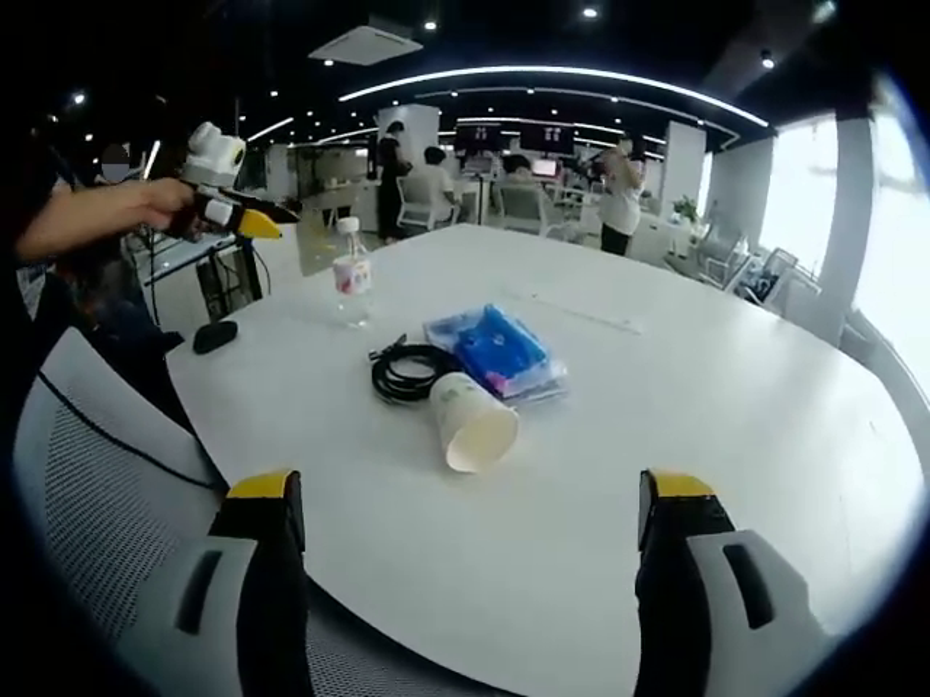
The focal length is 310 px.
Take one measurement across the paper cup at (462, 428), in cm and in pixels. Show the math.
Actual span ~ 6.9 cm
Endpoints: (444, 454), (489, 392)
Span in the image = sqrt((489 - 444)**2 + (454 - 392)**2) = 77 px
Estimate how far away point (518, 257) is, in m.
0.849
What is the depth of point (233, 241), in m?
0.569
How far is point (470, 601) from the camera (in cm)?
16.4
